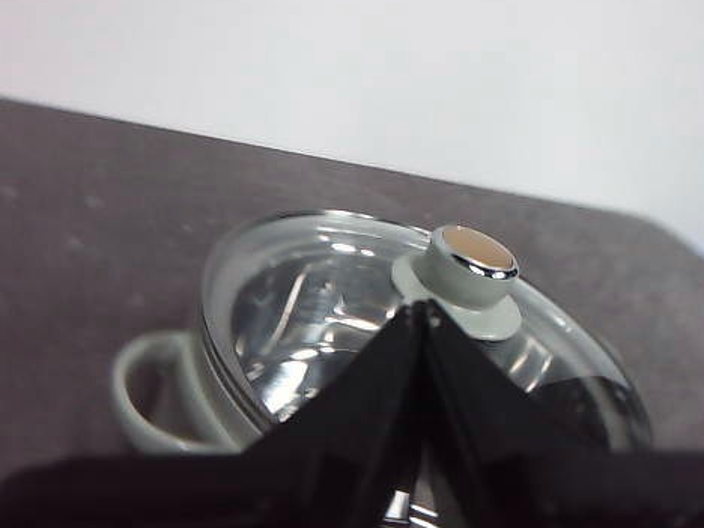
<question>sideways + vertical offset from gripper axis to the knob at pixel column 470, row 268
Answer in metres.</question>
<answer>The gripper should go 0.023 metres to the right and 0.076 metres down.</answer>
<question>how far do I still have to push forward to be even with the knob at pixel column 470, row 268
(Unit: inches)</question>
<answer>6.6 inches forward.</answer>
